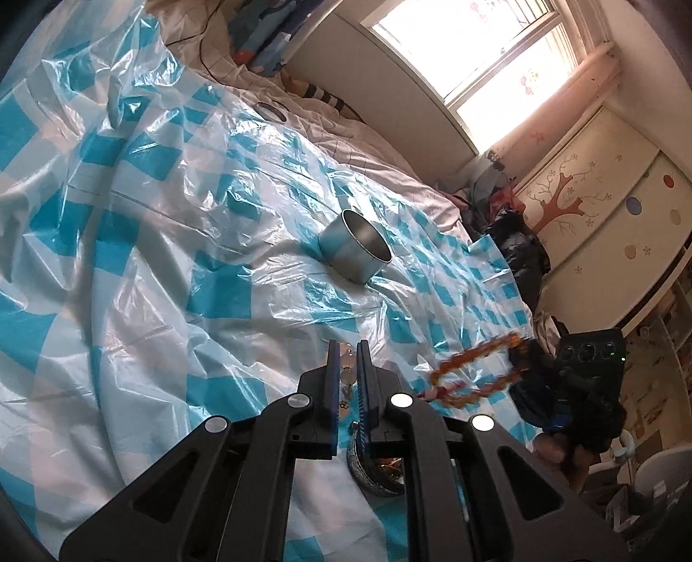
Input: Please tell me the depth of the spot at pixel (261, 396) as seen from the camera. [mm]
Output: I'd estimate 157 millimetres.
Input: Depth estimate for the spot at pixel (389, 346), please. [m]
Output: It's about 0.283 metres away.
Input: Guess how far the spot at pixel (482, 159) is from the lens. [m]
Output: Roughly 1.247 metres.
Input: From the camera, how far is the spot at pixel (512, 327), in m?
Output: I'd say 0.790 metres.
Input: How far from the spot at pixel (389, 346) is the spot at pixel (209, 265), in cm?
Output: Looks like 20.0 centimetres.
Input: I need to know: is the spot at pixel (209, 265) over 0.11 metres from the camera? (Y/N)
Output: Y
